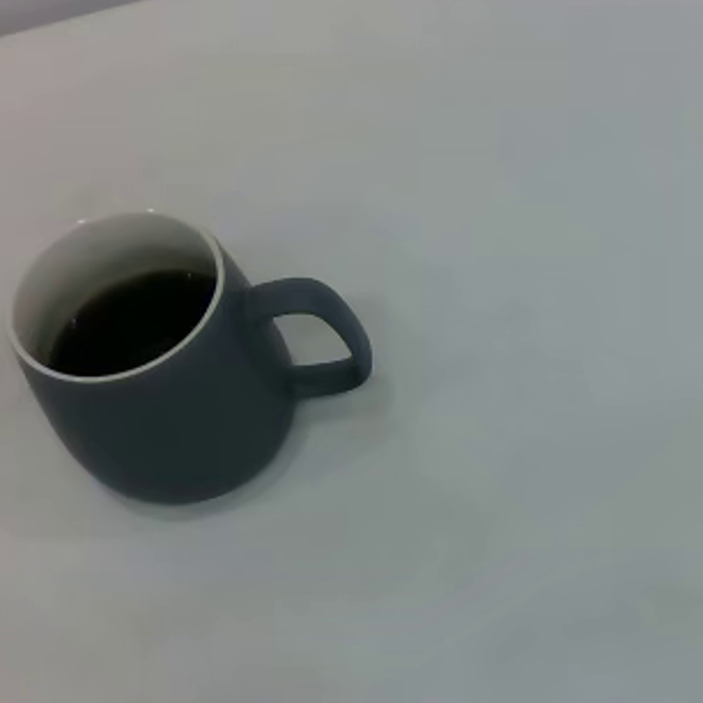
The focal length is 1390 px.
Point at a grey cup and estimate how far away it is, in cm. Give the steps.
Location: (178, 410)
Opposite edges: (78, 228), (277, 456)
Size in pixels = √((277 − 78)² + (456 − 228)²) = 303 px
Real size ≈ 11.4 cm
Depth = focal length × real size / size in pixels = 1390 × 11.4 / 303 = 52.3 cm
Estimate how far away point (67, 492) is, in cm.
56.9
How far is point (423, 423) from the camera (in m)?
0.573
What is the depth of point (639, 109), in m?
0.651
